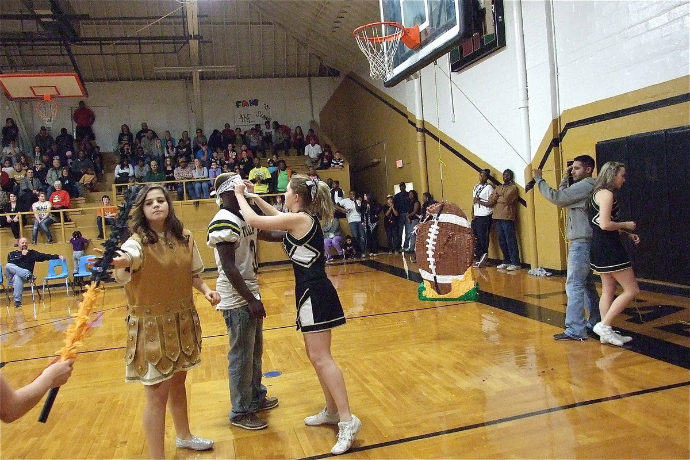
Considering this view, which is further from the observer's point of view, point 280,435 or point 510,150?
point 510,150

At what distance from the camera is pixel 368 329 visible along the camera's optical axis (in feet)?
17.0

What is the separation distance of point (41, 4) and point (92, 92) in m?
3.46

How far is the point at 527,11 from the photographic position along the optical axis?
7660mm

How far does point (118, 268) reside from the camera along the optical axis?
2.29 meters

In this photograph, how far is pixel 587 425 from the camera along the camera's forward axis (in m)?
2.75

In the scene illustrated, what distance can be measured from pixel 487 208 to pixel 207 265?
22.4ft

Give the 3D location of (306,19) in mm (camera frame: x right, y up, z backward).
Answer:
(-991, 5448, -13289)

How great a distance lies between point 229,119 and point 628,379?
635 inches

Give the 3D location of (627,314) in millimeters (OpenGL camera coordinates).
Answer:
(2727, -815, -4957)

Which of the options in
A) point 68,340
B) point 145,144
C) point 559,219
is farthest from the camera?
point 145,144

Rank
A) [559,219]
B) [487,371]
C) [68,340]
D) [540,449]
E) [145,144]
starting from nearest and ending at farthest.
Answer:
[68,340]
[540,449]
[487,371]
[559,219]
[145,144]

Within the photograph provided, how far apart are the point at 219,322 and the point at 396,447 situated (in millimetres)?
3857

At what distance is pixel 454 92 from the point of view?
1011cm

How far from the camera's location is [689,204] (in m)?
5.51

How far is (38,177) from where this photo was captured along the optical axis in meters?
12.9

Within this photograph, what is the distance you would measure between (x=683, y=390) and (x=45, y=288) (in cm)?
1127

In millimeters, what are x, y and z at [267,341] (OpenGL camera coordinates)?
(-758, -1090, -5023)

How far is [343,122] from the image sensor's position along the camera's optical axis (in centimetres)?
1694

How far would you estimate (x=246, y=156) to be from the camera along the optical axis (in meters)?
13.9

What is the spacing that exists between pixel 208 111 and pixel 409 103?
8.29 metres

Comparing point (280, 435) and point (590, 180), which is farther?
point (590, 180)
